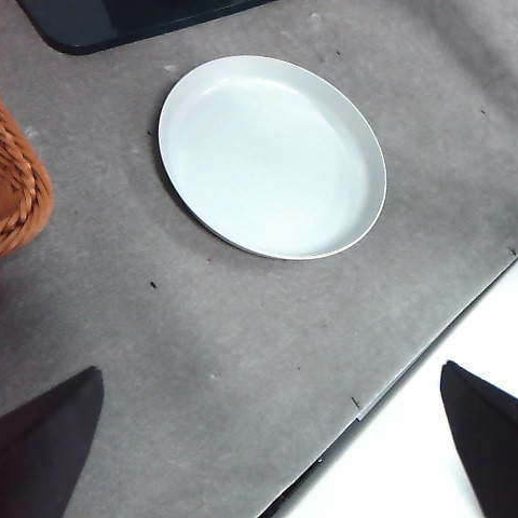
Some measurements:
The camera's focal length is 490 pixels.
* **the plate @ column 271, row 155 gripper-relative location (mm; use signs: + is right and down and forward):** [-3, -11, 297]
